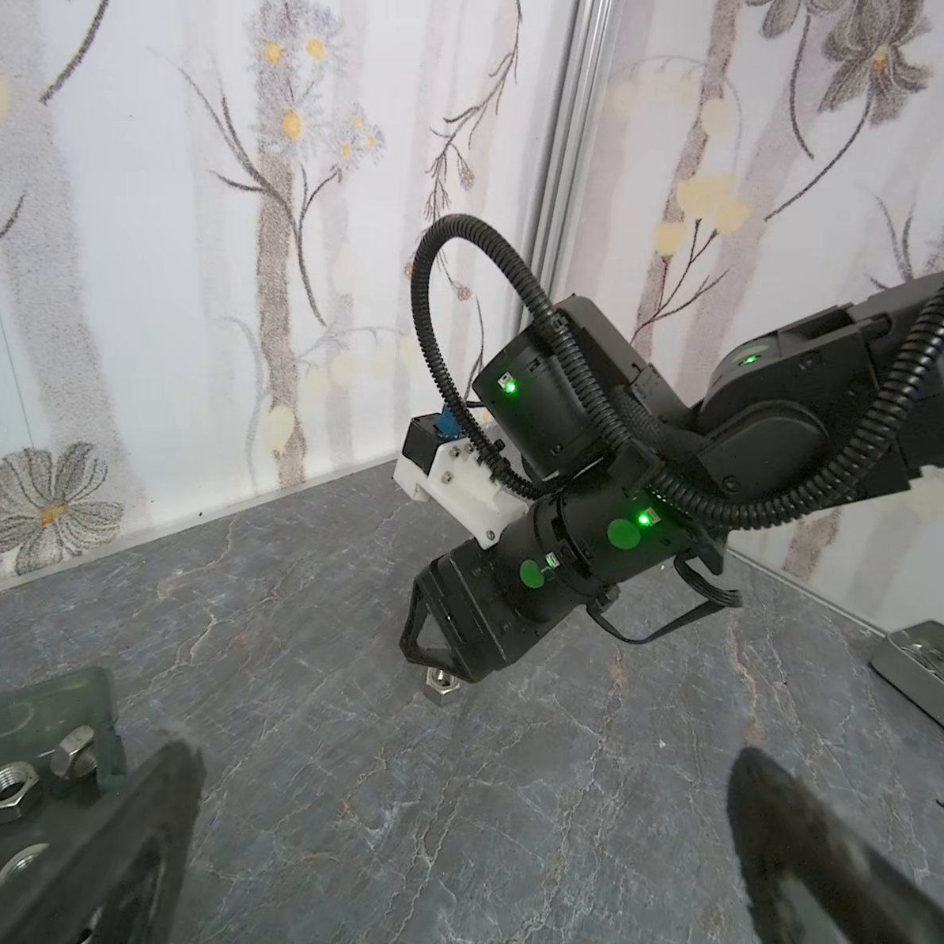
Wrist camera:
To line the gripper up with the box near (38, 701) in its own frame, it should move 21.8 cm to the left and 14.0 cm down.
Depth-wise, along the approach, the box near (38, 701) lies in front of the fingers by 13.1 cm.
